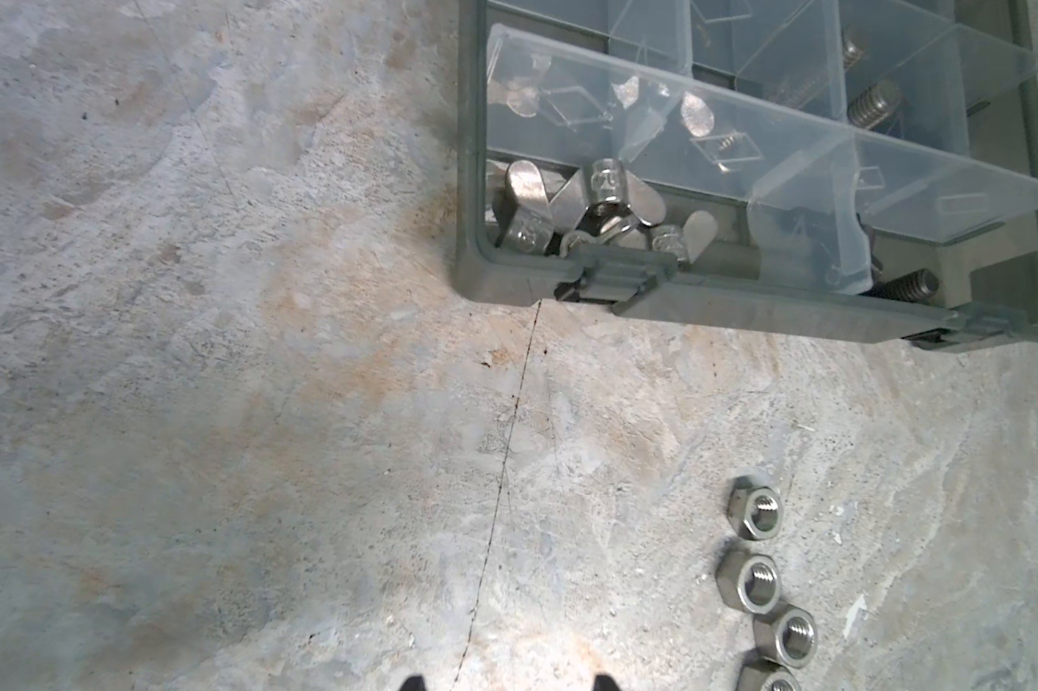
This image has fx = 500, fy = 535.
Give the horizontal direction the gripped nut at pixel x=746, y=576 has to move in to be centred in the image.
left
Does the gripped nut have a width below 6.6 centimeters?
yes
